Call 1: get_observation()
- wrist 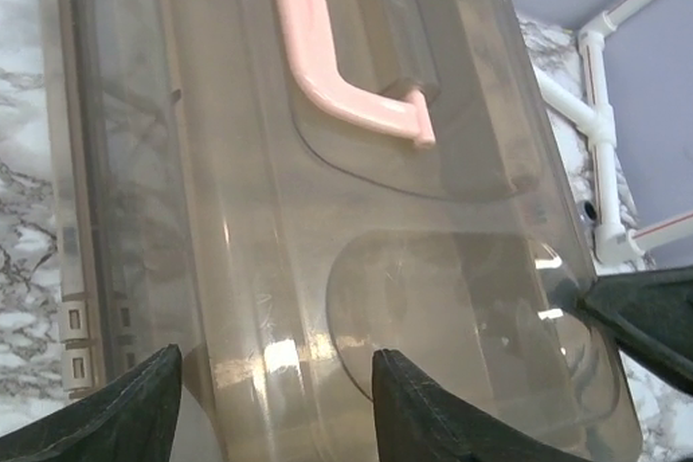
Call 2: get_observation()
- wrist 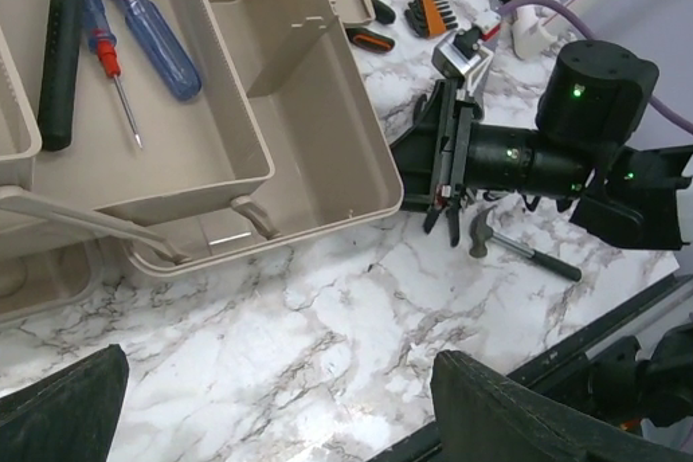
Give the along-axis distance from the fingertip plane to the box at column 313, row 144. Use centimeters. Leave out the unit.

32.6

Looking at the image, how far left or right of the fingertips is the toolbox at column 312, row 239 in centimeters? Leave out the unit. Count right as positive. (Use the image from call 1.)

+0.9

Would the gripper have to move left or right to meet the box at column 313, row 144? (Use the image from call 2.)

right

